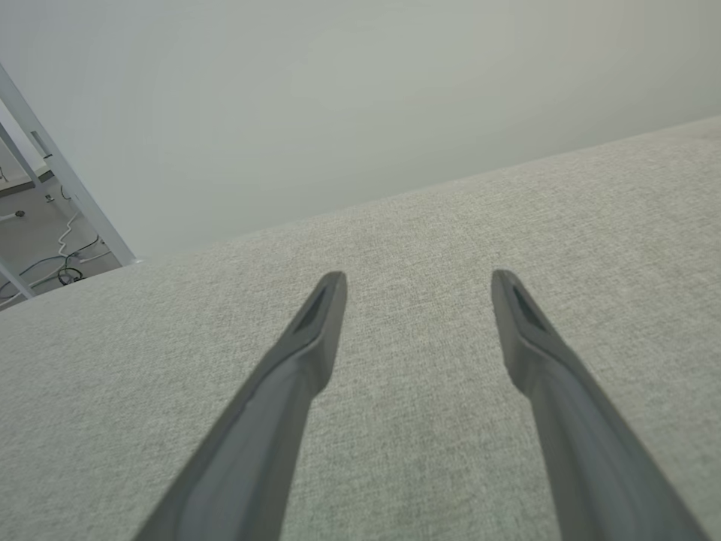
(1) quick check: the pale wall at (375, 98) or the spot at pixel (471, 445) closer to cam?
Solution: the spot at pixel (471, 445)
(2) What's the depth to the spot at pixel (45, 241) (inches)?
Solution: 62.6 inches
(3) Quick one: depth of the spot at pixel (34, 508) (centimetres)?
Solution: 15.4 centimetres
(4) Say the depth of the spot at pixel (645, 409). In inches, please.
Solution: 4.4 inches
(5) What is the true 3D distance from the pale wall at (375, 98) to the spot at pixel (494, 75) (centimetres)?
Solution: 16.5 centimetres
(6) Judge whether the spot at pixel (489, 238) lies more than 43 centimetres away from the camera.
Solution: nope
